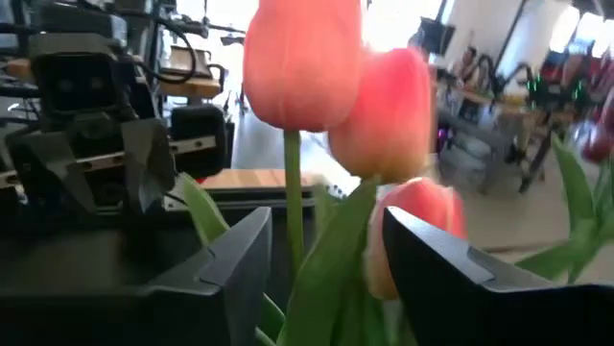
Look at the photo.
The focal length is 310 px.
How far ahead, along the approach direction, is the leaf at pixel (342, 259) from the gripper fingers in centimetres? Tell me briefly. 1.5 centimetres more.
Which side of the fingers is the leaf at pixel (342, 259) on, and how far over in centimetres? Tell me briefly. 0.5 centimetres right, approximately.
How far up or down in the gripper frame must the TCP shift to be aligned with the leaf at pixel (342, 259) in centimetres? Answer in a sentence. Jog 2.7 centimetres down.
